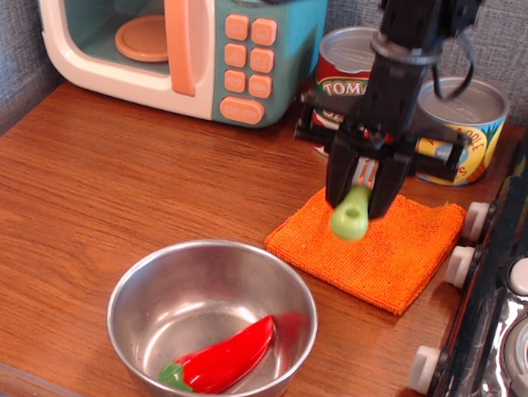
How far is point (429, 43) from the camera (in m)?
0.379
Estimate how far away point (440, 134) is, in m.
0.413
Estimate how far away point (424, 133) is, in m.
0.412
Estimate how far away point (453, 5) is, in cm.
36.0
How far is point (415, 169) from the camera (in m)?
0.432
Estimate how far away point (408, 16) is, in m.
0.373
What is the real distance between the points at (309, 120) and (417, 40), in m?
0.086
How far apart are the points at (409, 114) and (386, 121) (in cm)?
1.4
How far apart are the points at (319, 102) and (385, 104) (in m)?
0.041
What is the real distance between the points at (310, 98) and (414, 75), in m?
0.065
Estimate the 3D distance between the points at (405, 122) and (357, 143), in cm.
3.5
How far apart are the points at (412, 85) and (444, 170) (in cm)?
6.0
